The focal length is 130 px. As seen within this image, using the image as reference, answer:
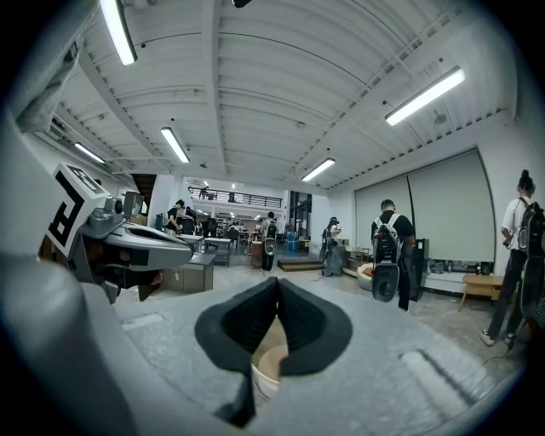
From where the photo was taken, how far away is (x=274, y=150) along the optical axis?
2762 millimetres

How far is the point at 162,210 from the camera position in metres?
3.491

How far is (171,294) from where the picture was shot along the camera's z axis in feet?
3.788

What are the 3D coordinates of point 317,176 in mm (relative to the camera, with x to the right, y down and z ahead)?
(1314, -1203, 3911)

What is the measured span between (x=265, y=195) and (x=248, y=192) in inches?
31.84

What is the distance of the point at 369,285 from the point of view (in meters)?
2.030

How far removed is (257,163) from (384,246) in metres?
3.336

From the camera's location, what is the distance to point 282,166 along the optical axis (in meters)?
3.491

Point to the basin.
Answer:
(266, 370)

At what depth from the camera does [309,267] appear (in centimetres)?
377.8

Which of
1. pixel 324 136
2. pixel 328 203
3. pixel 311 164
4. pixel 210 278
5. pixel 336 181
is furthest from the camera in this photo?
pixel 328 203

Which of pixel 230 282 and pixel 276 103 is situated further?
pixel 230 282

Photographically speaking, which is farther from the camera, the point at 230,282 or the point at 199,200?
the point at 199,200

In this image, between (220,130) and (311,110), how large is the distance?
5.373 feet

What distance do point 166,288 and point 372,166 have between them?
4893 mm

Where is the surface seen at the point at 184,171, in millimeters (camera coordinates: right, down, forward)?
(-2978, -1387, 3537)

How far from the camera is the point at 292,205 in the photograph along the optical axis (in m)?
6.001

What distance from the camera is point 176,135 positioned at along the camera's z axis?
2.101 meters
